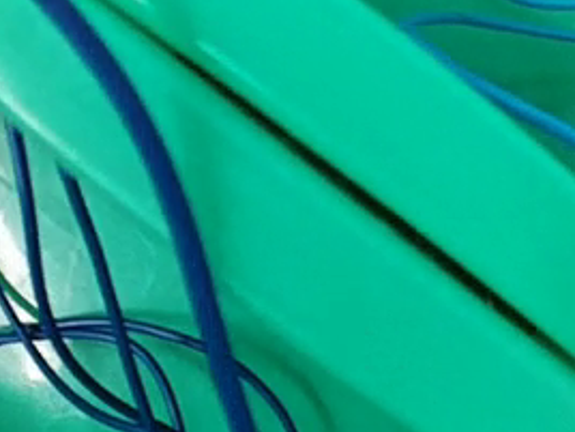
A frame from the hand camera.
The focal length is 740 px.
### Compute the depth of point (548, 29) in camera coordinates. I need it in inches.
4.8 inches

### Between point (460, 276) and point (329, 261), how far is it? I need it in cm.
1.0 centimetres

